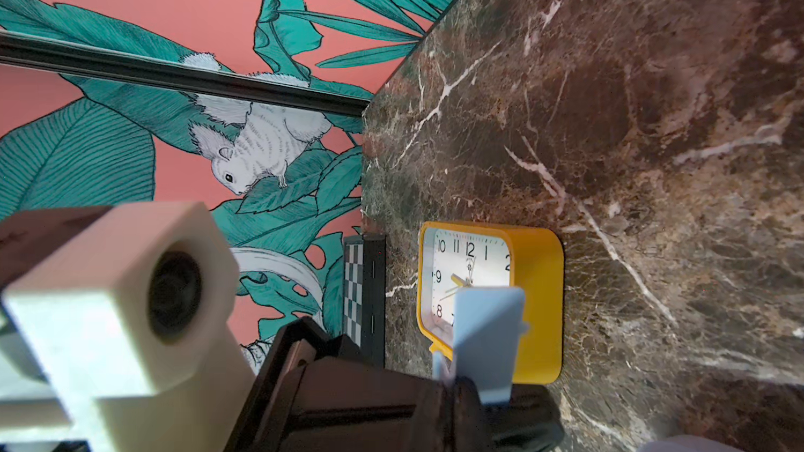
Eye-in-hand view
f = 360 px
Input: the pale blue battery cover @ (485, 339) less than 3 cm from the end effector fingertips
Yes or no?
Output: Yes.
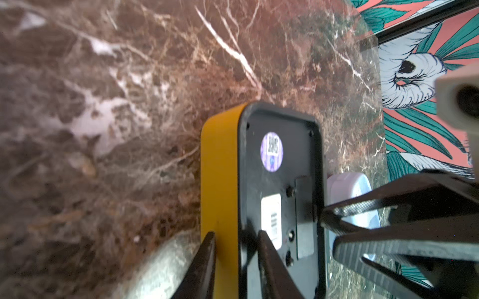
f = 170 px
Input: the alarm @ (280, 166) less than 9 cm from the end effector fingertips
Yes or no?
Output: Yes.
